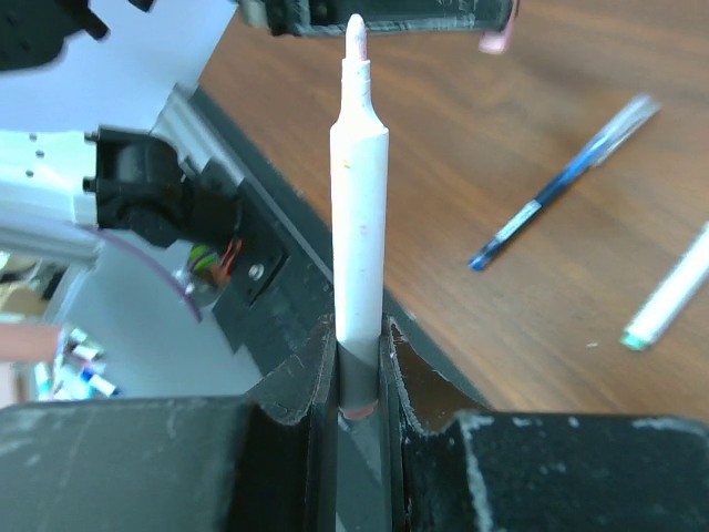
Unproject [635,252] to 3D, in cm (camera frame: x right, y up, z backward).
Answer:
(15.4, 1.2, -24.5)

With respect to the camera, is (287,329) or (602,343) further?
(287,329)

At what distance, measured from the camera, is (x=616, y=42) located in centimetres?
27.2

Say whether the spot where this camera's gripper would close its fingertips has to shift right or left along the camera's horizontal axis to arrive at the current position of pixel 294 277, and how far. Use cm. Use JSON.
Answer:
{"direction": "left", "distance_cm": 6.3}

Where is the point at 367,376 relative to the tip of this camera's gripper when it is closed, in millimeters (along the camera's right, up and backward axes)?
(3, -12, 25)

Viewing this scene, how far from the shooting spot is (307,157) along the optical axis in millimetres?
434

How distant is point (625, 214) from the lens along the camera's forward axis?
0.825 feet

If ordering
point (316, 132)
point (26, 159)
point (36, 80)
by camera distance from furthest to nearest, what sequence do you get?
1. point (36, 80)
2. point (316, 132)
3. point (26, 159)

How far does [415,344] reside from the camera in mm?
321

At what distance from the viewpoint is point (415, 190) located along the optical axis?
346 mm

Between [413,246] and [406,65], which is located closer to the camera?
[413,246]

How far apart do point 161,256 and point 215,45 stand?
1.032ft

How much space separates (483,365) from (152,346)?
16.80 inches

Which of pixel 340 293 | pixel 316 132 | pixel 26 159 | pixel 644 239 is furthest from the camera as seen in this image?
pixel 316 132

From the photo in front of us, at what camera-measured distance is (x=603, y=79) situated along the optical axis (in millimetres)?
273

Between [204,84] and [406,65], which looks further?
[204,84]

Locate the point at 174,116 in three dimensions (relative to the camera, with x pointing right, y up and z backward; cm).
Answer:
(-27.1, 22.4, -62.2)

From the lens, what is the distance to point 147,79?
0.606 m

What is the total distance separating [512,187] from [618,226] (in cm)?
7.2

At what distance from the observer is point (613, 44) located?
273 mm

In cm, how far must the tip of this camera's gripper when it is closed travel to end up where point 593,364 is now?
16.9

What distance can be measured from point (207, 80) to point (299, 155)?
0.257 metres

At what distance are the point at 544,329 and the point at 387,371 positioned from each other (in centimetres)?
20.1

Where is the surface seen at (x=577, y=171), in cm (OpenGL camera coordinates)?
(13.2, 6.2, -26.6)

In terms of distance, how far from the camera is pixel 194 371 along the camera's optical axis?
47.6 centimetres

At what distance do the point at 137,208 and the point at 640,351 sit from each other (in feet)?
1.241

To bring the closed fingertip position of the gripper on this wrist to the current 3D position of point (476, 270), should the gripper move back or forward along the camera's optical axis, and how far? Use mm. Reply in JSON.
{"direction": "forward", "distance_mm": 152}
